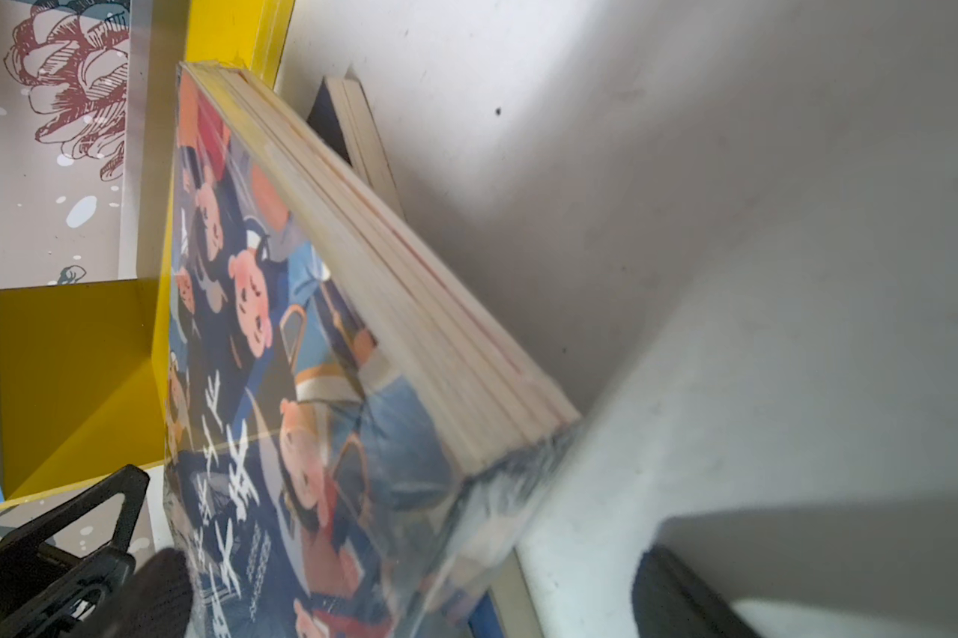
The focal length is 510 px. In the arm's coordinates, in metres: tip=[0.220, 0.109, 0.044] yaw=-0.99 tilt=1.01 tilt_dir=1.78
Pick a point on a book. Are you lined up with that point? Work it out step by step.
Book: pixel (370, 427)
Spot straight below the gripper: (410, 572)
Offset right in the picture ≈ -0.002 m
Offset up in the picture ≈ 0.028 m
Picture right, in the arm's axes = (cos(yaw), sin(yaw)) = (cos(-0.99), sin(-0.99)) = (0.549, -0.836)
Picture up, in the arm's axes = (-sin(yaw), cos(yaw)) = (0.836, 0.549)
Move = offset right × picture right + offset up × picture up = -0.002 × (0.549, -0.836) + 0.028 × (0.836, 0.549) = (0.022, 0.017) m
New position = tip + move = (0.220, 0.109) + (0.022, 0.017) = (0.242, 0.126) m
Length of the move = √(0.022² + 0.017²) = 0.028 m
Lined up (within 0.02 m)? 0.028 ≥ 0.02, so no
